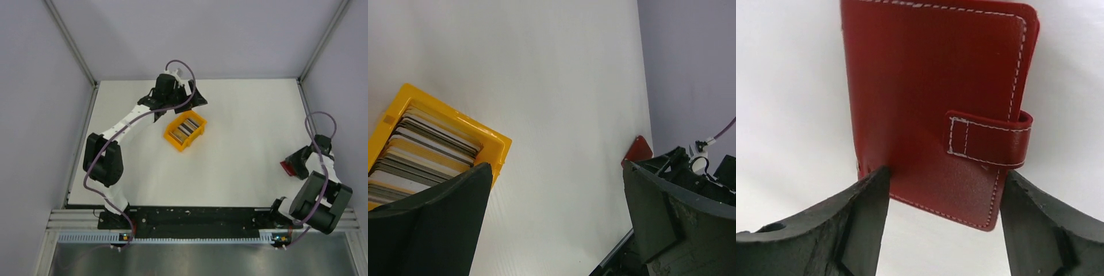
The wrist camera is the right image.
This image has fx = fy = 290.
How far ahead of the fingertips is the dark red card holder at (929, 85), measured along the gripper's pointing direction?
0.9 centimeters
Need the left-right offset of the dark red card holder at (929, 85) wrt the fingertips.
0.5 centimeters left
